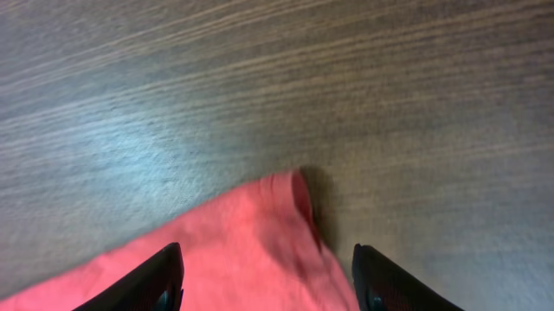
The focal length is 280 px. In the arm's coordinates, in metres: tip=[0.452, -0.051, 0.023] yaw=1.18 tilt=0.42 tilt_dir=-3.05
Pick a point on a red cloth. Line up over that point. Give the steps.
Red cloth: at (262, 266)
Going straight down, the gripper lands at: (287, 230)
Gap right in the picture ≈ -0.011 m
Gap up in the picture ≈ -0.018 m
Picture right, in the arm's axes = (cos(yaw), sin(yaw)) = (cos(1.18), sin(1.18)) = (0.381, 0.925)
Picture up, in the arm's axes = (-sin(yaw), cos(yaw)) = (-0.925, 0.381)
Move = gap right · picture right + gap up · picture up = -0.011 · (0.381, 0.925) + (-0.018) · (-0.925, 0.381) = (0.012, -0.017) m
Target = tip + move = (0.452, -0.051) + (0.012, -0.017) = (0.464, -0.068) m
Distance to move = √(0.012² + (-0.017)²) = 0.021 m
Lined up before moving (within 0.02 m)? 0.021 ≥ 0.02, so no
